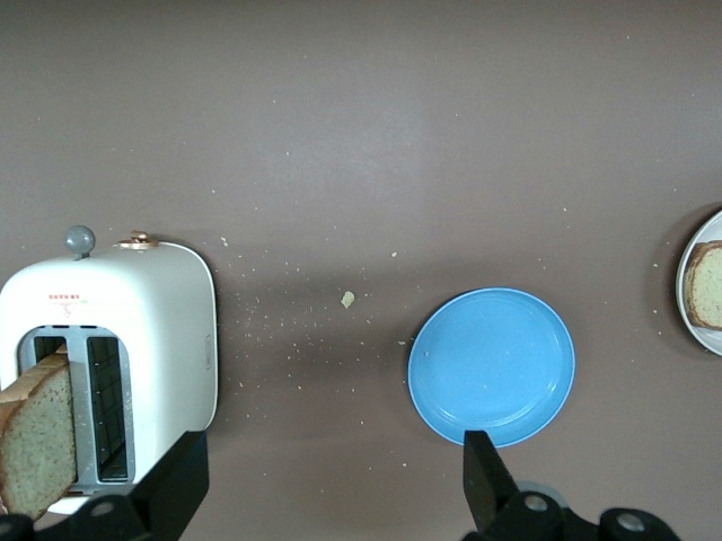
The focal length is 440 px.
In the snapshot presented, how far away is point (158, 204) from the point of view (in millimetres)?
488

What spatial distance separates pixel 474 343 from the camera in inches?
20.54

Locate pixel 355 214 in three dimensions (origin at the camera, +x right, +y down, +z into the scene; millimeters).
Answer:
(-10, -69, 499)

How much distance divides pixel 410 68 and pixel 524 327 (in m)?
0.324

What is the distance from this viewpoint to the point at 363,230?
502 millimetres

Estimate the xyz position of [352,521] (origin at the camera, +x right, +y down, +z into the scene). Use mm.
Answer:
(-16, 318, 561)

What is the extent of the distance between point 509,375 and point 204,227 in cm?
40.0

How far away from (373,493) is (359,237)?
32.7 cm

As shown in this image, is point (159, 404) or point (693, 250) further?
point (693, 250)

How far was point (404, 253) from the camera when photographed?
19.99 inches

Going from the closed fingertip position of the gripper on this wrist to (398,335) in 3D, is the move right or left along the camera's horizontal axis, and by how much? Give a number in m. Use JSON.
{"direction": "right", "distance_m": 0.051}

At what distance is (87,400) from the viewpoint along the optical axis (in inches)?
14.14

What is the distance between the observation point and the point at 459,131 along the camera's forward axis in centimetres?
48.8

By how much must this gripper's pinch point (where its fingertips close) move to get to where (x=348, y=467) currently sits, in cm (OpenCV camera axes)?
(-1.1, 18.0, 38.4)

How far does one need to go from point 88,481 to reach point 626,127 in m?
0.649

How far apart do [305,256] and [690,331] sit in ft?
1.523

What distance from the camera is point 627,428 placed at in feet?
1.819

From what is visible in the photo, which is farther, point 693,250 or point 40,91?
point 693,250

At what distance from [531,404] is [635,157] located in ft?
1.035

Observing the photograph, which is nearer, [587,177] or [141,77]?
[141,77]

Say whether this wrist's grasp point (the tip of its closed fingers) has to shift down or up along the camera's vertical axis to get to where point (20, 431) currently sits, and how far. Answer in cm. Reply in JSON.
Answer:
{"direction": "down", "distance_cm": 4.7}

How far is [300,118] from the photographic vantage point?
1.574 feet

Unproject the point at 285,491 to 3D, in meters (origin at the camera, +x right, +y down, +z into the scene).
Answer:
(-0.100, 0.275, 0.551)

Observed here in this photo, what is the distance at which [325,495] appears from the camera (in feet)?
1.816

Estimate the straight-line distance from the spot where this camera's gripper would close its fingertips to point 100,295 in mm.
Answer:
270
